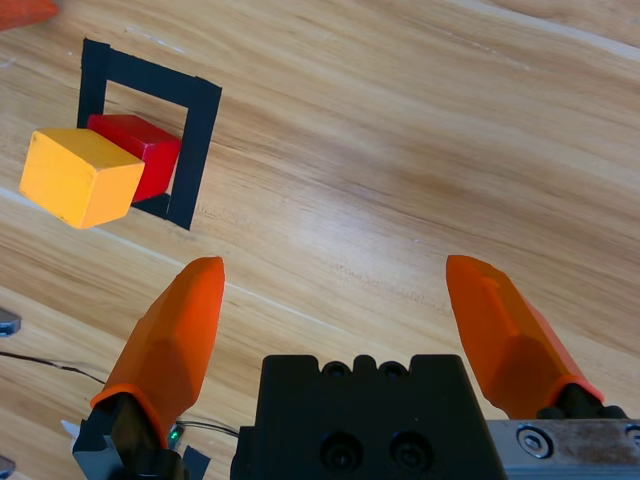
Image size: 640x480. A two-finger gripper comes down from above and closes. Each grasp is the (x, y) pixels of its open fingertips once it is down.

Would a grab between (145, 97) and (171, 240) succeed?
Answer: No

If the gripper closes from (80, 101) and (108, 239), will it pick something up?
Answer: Yes

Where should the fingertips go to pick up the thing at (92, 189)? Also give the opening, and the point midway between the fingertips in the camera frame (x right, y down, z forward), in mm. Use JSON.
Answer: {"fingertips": [[46, 127], [157, 214]], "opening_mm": 83, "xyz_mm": [-128, -46, 229]}

